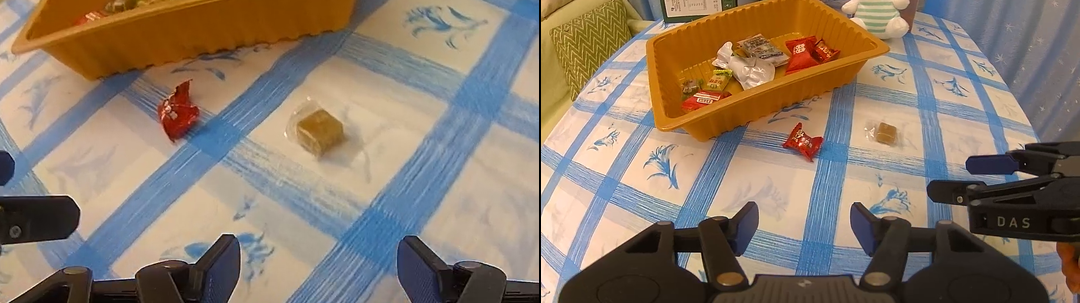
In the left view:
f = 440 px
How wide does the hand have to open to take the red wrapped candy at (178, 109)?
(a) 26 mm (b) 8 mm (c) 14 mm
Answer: (a) 26 mm
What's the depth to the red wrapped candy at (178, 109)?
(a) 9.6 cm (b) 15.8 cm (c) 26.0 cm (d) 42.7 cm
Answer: (c) 26.0 cm
